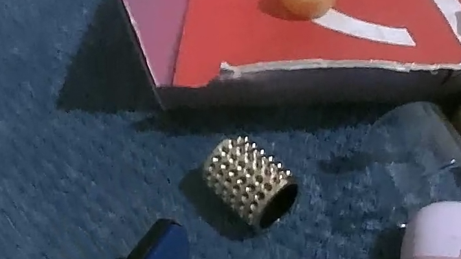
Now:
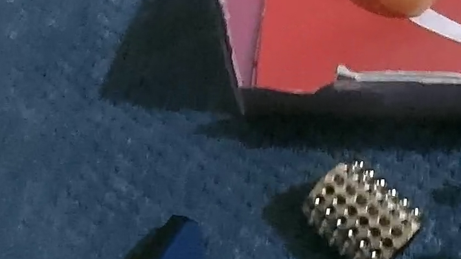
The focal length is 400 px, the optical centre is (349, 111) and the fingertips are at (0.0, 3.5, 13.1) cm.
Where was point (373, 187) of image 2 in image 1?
[252, 155]
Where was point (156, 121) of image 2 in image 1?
[99, 122]
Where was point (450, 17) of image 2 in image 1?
[352, 15]
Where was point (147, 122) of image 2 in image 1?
[92, 123]
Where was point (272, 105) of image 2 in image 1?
[182, 100]
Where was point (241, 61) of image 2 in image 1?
[159, 68]
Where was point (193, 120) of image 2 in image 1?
[127, 119]
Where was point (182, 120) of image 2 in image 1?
[119, 119]
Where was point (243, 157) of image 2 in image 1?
[164, 143]
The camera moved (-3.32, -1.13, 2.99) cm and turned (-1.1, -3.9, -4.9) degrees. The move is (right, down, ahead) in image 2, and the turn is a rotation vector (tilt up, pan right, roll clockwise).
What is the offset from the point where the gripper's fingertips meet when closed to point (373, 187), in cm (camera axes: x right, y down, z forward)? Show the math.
Same point in image 1: (252, 155)
Lens distortion: small
With the camera's turn undone = (252, 155) rotated by (1.1, 3.9, 4.9) degrees = (278, 140)
Disparity in x = 278 - 373 = -95 px
Pixels from centre = 278 - 349 = -71 px
Depth = (focal length * move right - pixels from centre * move ahead) / disparity = (400 * (-3.32) - (-71) * 2.99) / (-95) = (-1328 - (-212.29)) / (-95) = -1115.71 / (-95) = 11.7 cm
Right of the camera = (x - centre x) * depth / focal length = (373 - 349) * 11.7 / 400 = 0.7 cm
Down from the camera = (y - centre y) * depth / focal length = (187 - 111) * 11.7 / 400 = 2.2 cm
From the fingertips = (right, down, depth) - fingertips = (0.7, 2.2, 11.7) - (0.0, 3.5, 13.1) = (0.7, -1.3, -1.4) cm
Between the fingers? maybe
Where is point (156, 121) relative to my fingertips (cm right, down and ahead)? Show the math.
Same point in image 1: (99, 122)
Lens distortion: too large to triangulate
Estimated depth ~ 14.0 cm
Right of the camera ~ -7.4 cm
Down from the camera ~ 0.4 cm
From the fingertips = (right, down, depth) - fingertips = (-7.4, 0.4, 14.0) - (0.0, 3.5, 13.1) = (-7.4, -3.1, 0.9) cm
Between the fingers? no
